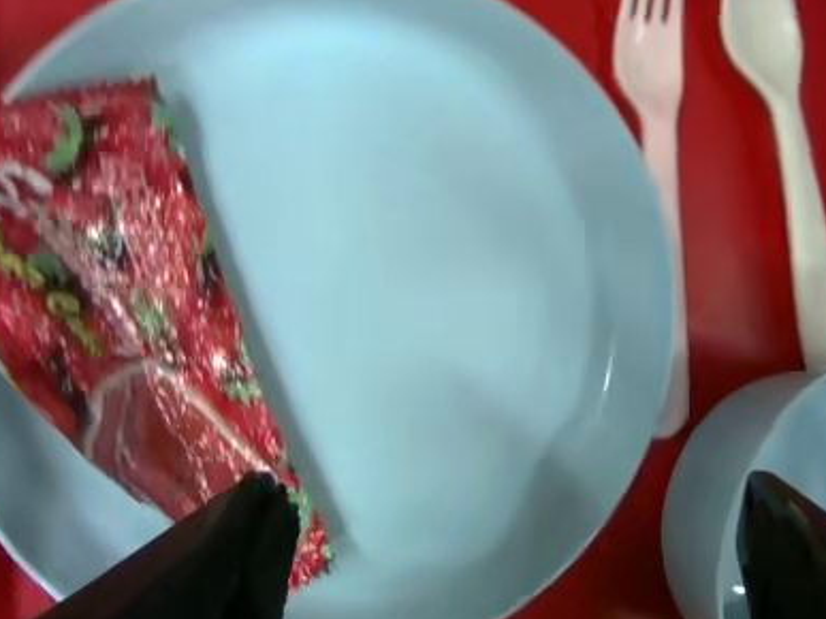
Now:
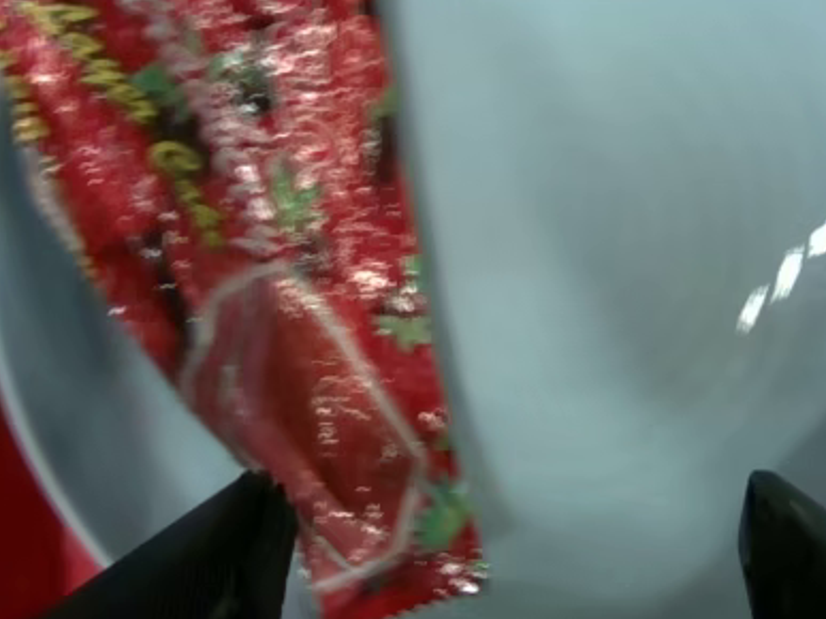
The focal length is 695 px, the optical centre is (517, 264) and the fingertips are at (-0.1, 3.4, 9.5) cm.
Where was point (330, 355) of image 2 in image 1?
[192, 416]
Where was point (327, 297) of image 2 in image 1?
[185, 378]
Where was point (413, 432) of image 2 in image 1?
[261, 460]
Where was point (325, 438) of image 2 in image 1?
[197, 474]
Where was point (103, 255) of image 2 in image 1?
[21, 374]
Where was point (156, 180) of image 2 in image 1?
[53, 320]
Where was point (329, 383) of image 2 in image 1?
[195, 435]
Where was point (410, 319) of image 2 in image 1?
[247, 381]
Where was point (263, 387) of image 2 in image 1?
[146, 444]
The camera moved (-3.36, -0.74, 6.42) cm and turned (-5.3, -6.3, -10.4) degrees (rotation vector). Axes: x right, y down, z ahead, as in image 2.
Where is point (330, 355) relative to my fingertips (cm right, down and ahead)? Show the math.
In image 1: (192, 416)
Lens distortion: small
Corrected for the turn = (192, 416) rotated by (5.3, 6.3, 10.4) degrees = (269, 294)
Shift in x = 269 − 330 = -61 px
Pixels from centre = 269 − 517 = -248 px
Depth = (focal length × move right − pixels from centre × move ahead) / shift = (695 × (-3.36) − (-248) × 6.42) / (-61) = (-2335.2 − (-1592.16)) / (-61) = -743.04 / (-61) = 12.2 cm
Right of the camera = (x − centre x) × depth / focal length = (330 − 517) × 12.2 / 695 = -3.3 cm
Down from the camera = (y − centre y) × depth / focal length = (355 − 264) × 12.2 / 695 = 1.6 cm
From the fingertips = (right, down, depth) − fingertips = (-3.3, 1.6, 12.2) − (-0.1, 3.4, 9.5) = (-3.2, -1.8, 2.7) cm
Between the fingers? no
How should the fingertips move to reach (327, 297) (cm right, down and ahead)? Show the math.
In image 1: (185, 378)
Lens distortion: small
Corrected for the turn = (185, 378) rotated by (5.3, 6.3, 10.4) degrees = (268, 258)
Shift in x = 268 − 327 = -59 px
Pixels from centre = 268 − 517 = -249 px
Depth = (focal length × move right − pixels from centre × move ahead) / shift = (695 × (-3.36) − (-249) × 6.42) / (-59) = (-2335.2 − (-1598.58)) / (-59) = -736.62 / (-59) = 12.5 cm
Right of the camera = (x − centre x) × depth / focal length = (327 − 517) × 12.5 / 695 = -3.4 cm
Down from the camera = (y − centre y) × depth / focal length = (297 − 264) × 12.5 / 695 = 0.6 cm
From the fingertips = (right, down, depth) − fingertips = (-3.4, 0.6, 12.5) − (-0.1, 3.4, 9.5) = (-3.3, -2.8, 3.0) cm
Between the fingers? no
